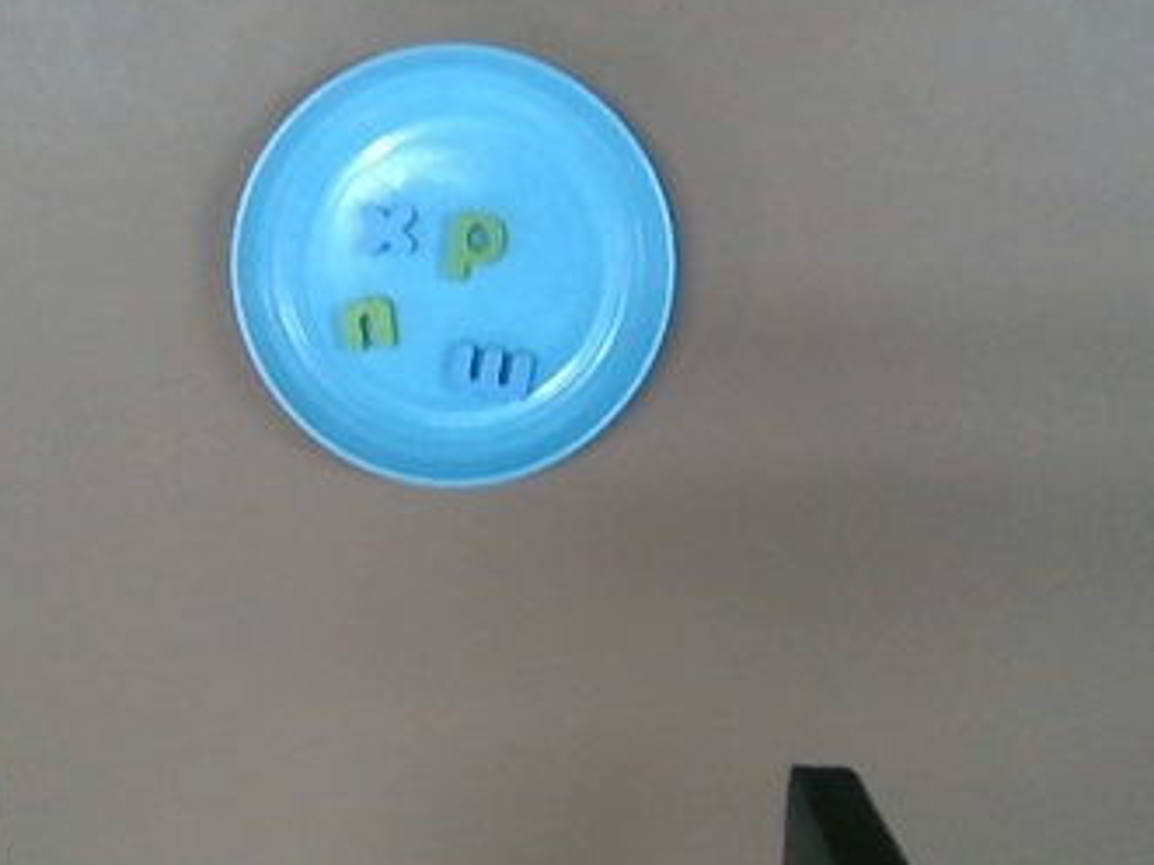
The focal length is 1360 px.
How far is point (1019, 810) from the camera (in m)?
0.677
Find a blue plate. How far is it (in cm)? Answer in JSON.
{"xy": [590, 221], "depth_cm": 62.8}
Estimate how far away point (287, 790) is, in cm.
66.9
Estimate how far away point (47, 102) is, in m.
0.622
